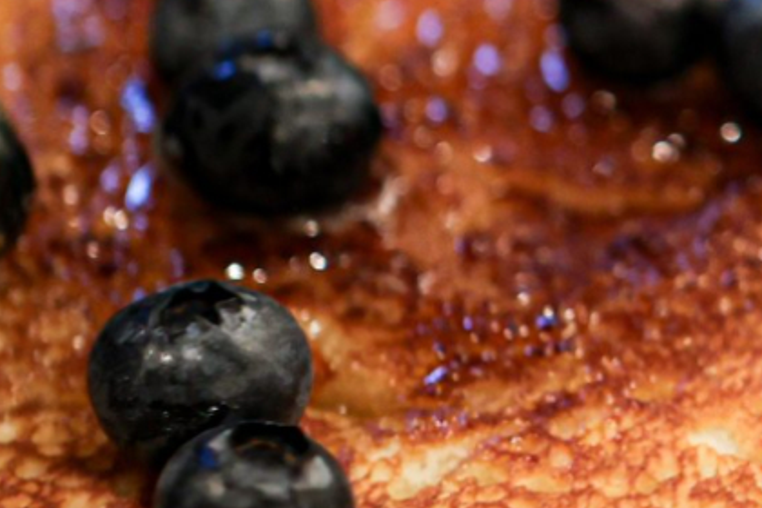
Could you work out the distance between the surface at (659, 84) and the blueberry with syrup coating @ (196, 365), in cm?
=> About 5.0 centimetres.
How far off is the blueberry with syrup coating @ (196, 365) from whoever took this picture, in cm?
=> That's 16.0 centimetres.
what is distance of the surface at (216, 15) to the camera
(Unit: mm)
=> 187 millimetres or so.
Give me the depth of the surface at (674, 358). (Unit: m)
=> Maybe 0.175 metres.
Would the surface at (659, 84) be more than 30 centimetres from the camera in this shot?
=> no
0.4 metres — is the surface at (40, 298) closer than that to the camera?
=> yes
